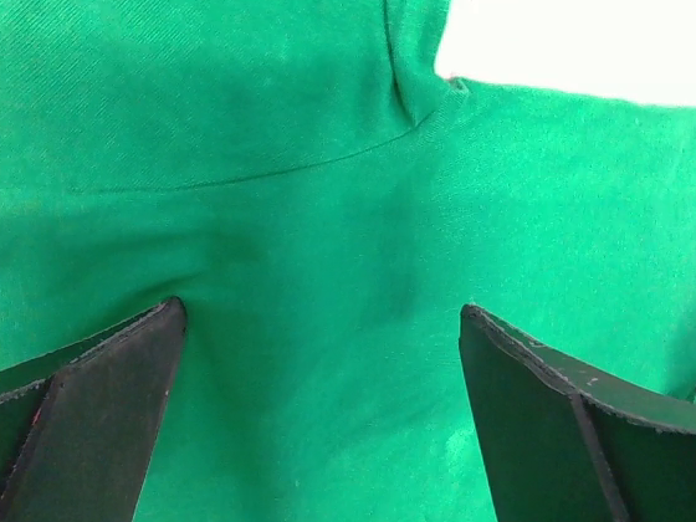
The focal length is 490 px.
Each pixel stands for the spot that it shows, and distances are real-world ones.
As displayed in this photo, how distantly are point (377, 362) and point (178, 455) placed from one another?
0.252 ft

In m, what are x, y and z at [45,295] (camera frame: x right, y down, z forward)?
(-0.083, 0.009, 0.131)

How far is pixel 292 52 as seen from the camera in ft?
0.481

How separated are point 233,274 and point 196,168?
0.114ft

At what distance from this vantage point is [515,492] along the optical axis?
102 mm

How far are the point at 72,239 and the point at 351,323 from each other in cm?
9.4

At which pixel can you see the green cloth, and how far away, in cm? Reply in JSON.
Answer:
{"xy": [315, 178], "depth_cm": 16.1}

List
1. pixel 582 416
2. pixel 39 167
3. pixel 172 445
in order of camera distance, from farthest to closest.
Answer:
1. pixel 172 445
2. pixel 39 167
3. pixel 582 416

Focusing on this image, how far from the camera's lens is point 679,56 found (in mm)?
239

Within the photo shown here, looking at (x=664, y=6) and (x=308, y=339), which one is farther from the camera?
(x=664, y=6)

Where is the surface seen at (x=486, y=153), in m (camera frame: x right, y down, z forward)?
(0.055, -0.043, 0.193)

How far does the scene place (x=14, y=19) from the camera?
0.117m

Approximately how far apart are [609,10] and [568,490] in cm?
21.4

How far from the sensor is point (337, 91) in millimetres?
156

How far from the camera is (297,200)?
0.160 meters

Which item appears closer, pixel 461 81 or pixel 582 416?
pixel 582 416

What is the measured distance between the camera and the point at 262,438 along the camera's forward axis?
17.0cm

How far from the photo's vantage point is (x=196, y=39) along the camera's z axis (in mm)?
136
